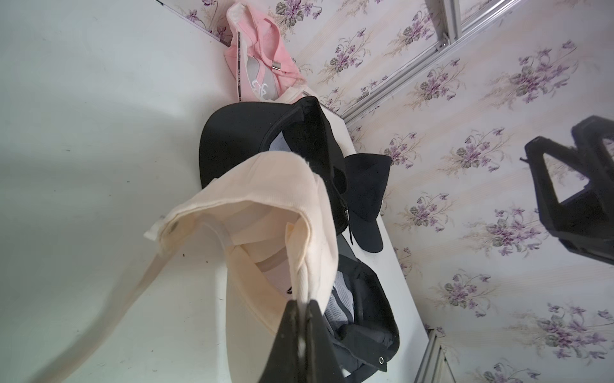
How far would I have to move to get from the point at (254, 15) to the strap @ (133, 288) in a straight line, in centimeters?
46.2 cm

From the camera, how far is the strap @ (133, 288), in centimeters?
18.5 cm

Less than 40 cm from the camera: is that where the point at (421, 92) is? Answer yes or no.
no

